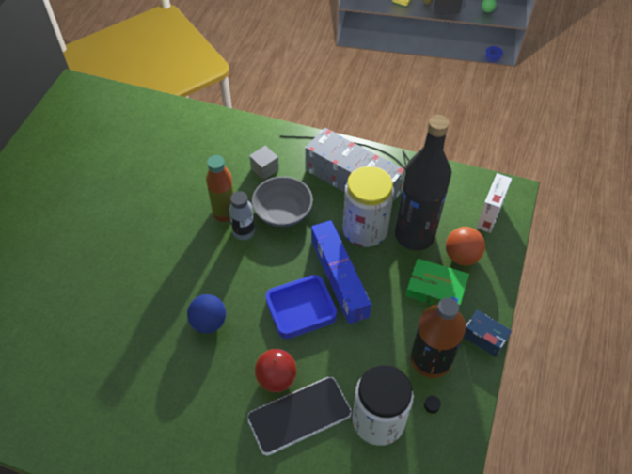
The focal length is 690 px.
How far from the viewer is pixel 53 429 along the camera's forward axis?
3.588 ft

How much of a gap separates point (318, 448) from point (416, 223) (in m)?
0.42

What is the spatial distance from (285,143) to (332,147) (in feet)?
0.46

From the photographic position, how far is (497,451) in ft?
6.34

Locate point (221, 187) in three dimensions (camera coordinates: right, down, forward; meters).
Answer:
(-0.171, -0.090, 1.243)

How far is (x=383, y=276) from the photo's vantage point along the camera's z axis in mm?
1260

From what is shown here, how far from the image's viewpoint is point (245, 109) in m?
2.68

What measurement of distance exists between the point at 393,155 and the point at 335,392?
0.53 m

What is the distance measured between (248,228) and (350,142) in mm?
266

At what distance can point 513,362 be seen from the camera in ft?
6.84

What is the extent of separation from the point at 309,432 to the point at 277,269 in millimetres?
313

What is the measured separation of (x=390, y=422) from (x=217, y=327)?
34.0cm

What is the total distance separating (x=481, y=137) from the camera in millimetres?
2597

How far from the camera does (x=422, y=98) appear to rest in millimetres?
2716

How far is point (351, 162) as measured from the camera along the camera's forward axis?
1.32 m

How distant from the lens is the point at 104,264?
1.27 m

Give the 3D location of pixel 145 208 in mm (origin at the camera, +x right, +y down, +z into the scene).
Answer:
(-337, -57, 1347)

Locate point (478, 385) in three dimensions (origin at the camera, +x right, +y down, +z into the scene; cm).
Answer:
(26.6, 24.3, 114.4)
